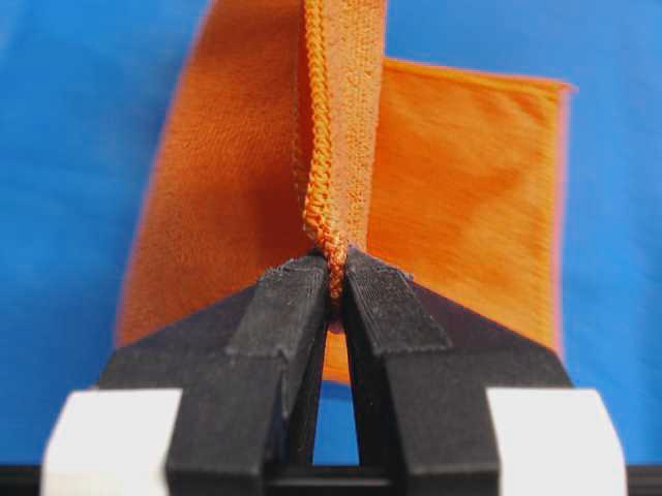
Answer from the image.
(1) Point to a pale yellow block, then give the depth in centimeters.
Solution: This image doesn't seem to have a pale yellow block in it.
(2) Where in the image do you see the towel, and how far from the camera (in centimeters)?
Solution: (455, 196), 25.8 cm
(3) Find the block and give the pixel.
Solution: I don't see the block anywhere in the frame.
(4) Where in the image can you see a stitched hem?
Solution: (321, 154)
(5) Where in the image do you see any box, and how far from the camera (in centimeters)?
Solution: This photo doesn't show any box.
(6) Find the depth of point (450, 178). [centimeters] Reply in plain English.
Solution: Roughly 26.1 cm.
